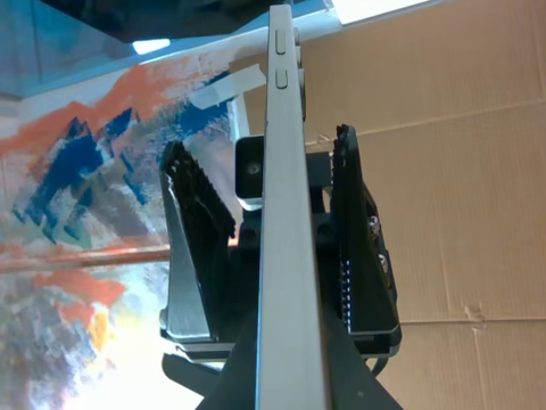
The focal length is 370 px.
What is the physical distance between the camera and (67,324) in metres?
1.077

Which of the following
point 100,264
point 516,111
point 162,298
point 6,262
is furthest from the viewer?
point 6,262

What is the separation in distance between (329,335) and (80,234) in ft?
3.654

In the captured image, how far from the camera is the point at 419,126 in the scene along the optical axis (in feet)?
2.323

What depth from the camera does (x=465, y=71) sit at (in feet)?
2.208

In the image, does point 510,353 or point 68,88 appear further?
point 68,88

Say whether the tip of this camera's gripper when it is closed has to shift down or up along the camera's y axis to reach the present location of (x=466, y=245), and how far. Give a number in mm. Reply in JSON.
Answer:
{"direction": "down", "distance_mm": 42}

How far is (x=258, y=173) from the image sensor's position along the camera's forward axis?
0.216 metres

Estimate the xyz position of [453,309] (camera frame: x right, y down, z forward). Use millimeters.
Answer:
(346, 200, 699)

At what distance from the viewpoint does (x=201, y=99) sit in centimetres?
88.5

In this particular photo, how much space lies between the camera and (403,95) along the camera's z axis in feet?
2.348

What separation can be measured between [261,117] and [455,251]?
48.9 cm

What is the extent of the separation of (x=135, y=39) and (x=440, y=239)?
32.39 inches

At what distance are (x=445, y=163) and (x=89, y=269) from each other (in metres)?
0.945

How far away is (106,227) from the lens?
1010 mm

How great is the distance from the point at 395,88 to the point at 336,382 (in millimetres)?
742

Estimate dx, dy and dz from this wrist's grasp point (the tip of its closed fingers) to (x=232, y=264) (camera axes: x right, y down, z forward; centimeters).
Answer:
(-2.0, -0.7, 7.4)

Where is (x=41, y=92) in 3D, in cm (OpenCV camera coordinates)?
(-67.2, -32.6, 107.3)

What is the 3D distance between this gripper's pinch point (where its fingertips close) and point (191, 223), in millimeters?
56

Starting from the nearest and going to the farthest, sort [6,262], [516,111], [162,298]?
[516,111]
[162,298]
[6,262]

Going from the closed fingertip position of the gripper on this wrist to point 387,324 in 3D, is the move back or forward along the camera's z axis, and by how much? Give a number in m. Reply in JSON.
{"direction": "forward", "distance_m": 0.039}

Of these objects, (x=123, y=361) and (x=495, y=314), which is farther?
(x=123, y=361)

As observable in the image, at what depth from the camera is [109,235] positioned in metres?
1.008

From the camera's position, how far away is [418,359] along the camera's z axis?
727mm

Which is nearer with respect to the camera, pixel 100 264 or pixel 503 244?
pixel 503 244

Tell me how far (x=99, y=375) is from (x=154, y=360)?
8.15 inches

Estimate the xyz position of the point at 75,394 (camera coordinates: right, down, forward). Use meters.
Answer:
(-0.576, 0.554, 1.083)
